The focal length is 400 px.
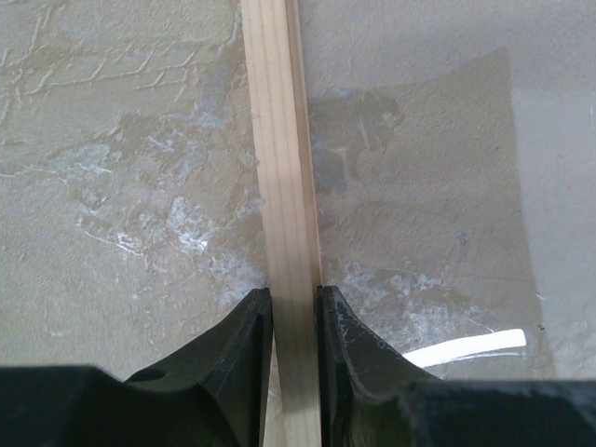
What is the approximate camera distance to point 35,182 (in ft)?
0.486

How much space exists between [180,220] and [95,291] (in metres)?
0.042

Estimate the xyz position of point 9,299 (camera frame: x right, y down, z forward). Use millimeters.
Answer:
(-106, 28, 151)

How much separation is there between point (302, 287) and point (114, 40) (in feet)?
0.361

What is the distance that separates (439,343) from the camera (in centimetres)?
16.2

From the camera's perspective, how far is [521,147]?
156 millimetres

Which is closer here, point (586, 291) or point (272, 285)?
point (272, 285)

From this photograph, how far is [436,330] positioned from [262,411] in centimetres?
8.6

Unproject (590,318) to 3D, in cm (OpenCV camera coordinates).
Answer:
(12.7, 4.1, 16.5)

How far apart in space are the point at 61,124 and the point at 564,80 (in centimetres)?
19.3

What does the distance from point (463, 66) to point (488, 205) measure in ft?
0.182

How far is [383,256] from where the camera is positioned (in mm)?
157

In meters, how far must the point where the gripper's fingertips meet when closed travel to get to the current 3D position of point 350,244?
0.029

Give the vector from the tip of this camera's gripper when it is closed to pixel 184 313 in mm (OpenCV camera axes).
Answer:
(-43, 8, 7)

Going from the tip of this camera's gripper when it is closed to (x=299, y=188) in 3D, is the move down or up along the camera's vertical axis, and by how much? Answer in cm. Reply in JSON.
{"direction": "up", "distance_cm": 3.8}

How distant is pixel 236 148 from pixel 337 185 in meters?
0.041

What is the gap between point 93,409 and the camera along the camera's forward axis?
0.114 ft

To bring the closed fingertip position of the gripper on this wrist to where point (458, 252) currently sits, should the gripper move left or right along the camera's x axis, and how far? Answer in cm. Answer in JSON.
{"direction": "right", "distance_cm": 6.5}

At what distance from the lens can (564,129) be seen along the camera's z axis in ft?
0.514

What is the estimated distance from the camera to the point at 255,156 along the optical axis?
0.151 metres

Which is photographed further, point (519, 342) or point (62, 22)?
point (519, 342)

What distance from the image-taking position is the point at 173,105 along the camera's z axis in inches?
5.83

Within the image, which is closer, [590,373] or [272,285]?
[272,285]

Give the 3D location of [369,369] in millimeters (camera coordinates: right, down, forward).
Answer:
(13, 27, 73)

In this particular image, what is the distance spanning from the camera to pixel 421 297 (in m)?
0.160
